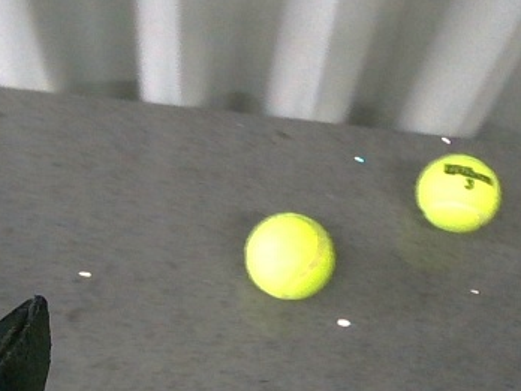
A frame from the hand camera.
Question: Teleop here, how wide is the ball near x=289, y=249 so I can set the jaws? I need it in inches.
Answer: around 2.6 in

